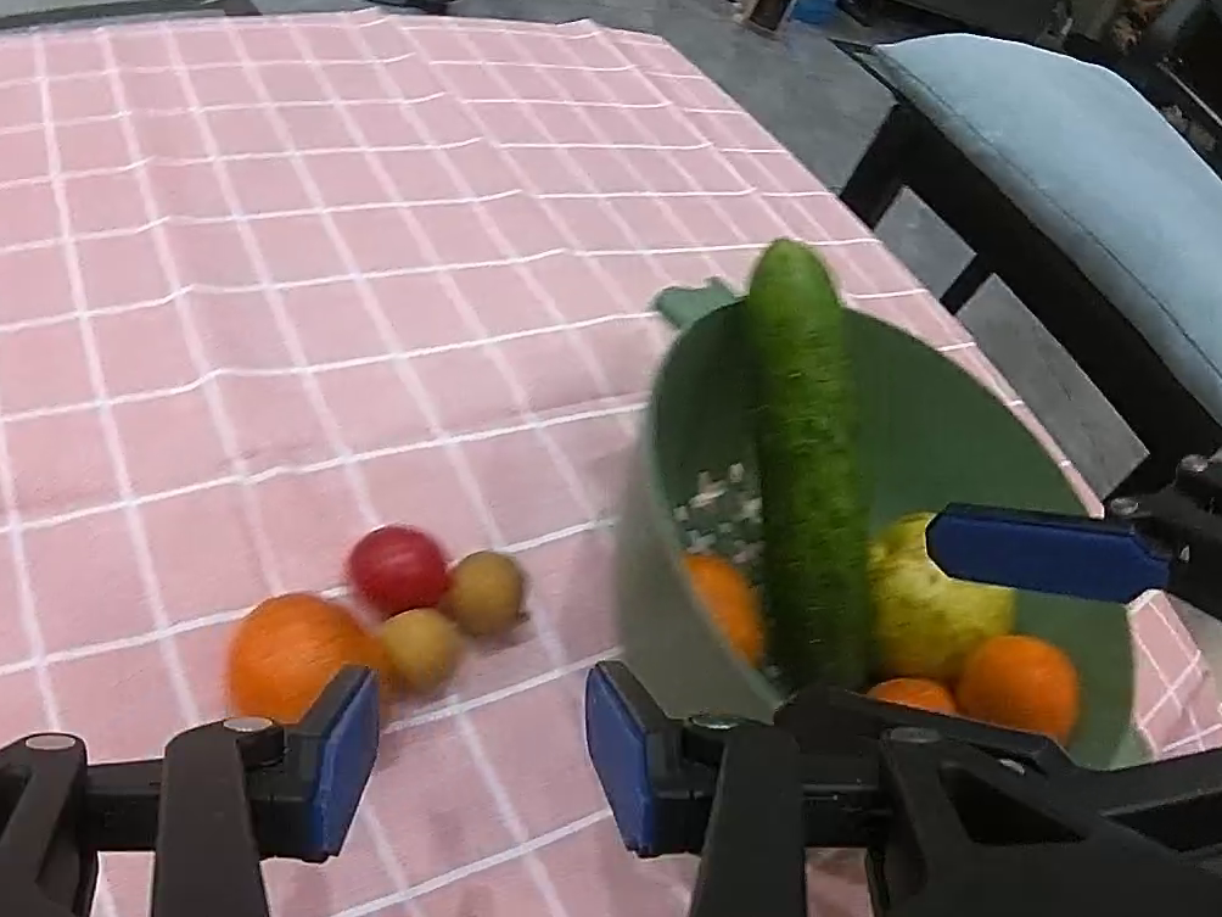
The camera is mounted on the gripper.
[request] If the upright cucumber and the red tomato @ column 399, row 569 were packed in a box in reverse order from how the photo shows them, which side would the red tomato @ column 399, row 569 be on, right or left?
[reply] right
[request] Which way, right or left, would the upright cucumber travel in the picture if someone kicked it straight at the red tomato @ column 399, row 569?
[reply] left
